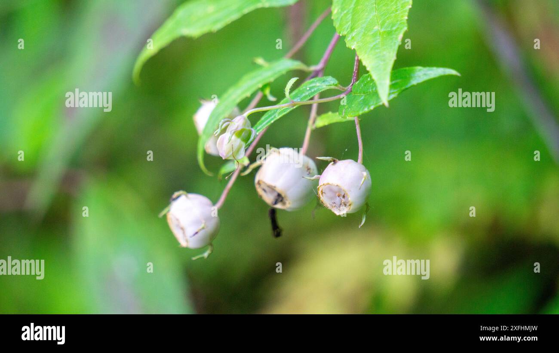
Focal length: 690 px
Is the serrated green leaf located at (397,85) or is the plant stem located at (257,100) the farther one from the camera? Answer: the plant stem
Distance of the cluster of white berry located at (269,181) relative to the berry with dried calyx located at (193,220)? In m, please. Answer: approximately 0.019 metres
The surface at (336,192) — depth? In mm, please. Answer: approximately 115 millimetres
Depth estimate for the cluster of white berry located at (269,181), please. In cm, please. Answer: approximately 12.4 centimetres
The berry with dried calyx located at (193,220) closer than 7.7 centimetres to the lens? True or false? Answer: false
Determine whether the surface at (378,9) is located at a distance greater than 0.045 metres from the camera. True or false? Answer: true
